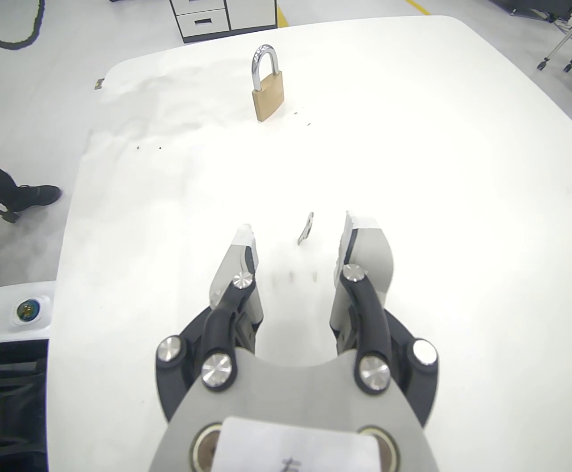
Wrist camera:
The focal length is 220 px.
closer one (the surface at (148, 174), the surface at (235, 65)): the surface at (148, 174)
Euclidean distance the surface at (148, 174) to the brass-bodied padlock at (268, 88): 15 cm
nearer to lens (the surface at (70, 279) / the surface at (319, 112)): the surface at (70, 279)
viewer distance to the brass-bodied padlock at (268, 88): 21 cm
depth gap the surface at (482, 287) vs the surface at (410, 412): 10 cm
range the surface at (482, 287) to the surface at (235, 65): 36 cm
